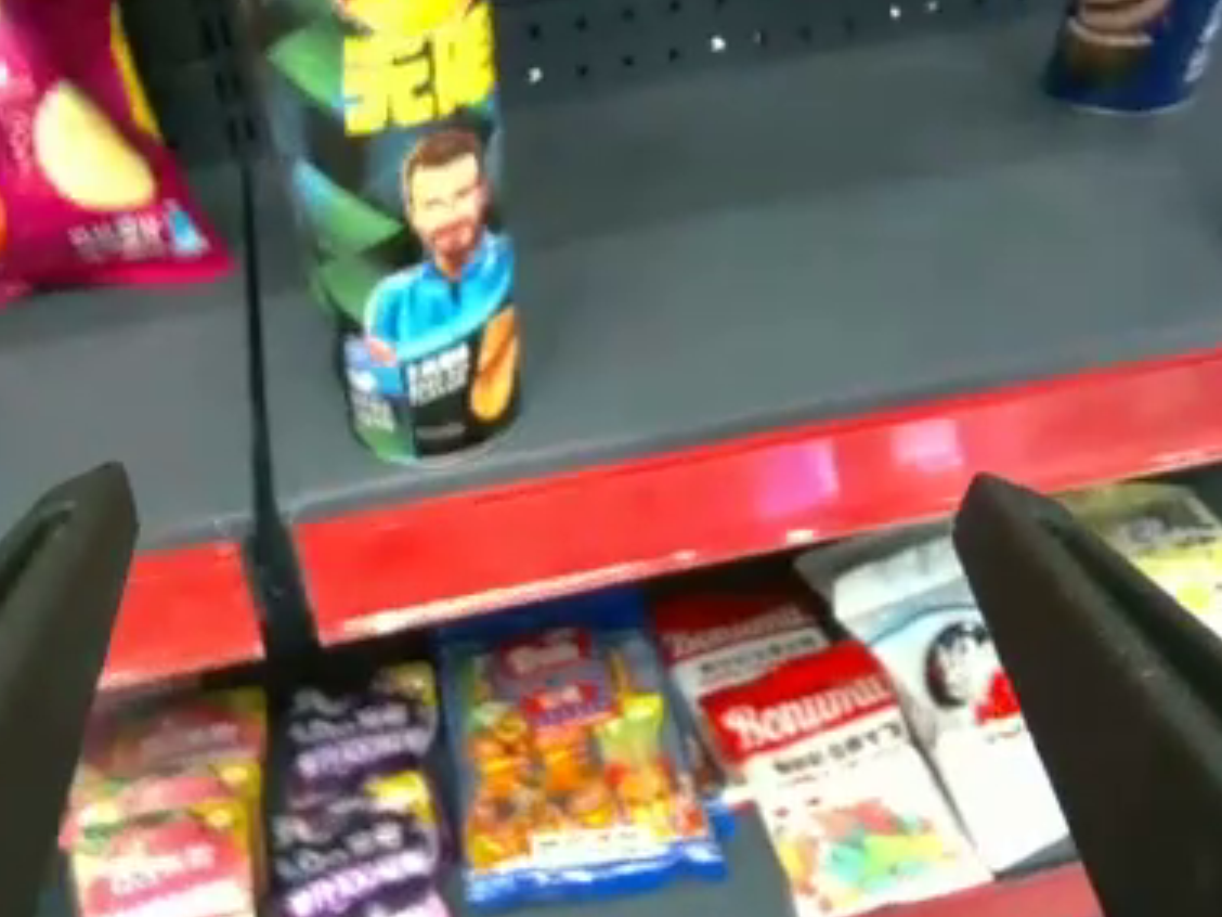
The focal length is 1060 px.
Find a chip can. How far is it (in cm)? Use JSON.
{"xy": [368, 17], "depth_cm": 25.5}
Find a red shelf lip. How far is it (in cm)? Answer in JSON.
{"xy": [420, 564], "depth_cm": 34.7}
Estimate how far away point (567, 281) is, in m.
0.430
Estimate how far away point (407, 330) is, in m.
0.317
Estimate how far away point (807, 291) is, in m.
0.406
